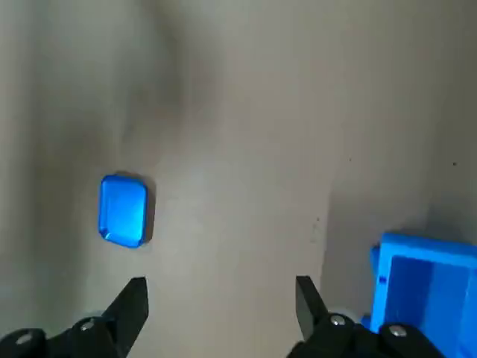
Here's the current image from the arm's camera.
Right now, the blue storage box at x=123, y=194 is 0.34 m from the gripper tips.
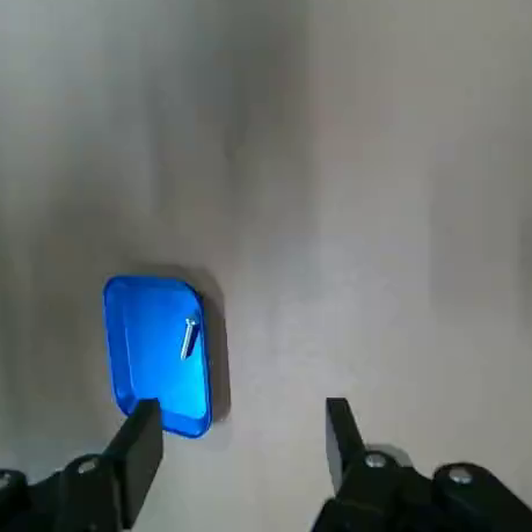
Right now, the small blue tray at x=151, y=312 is 0.17 m from the gripper tips.
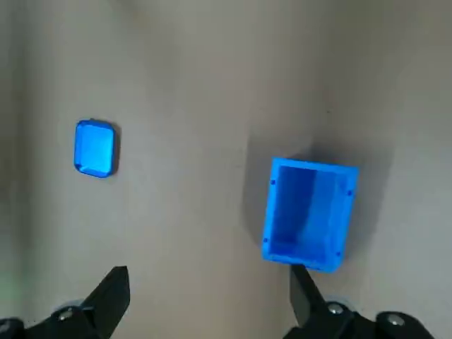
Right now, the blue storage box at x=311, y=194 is 0.33 m from the gripper tips.
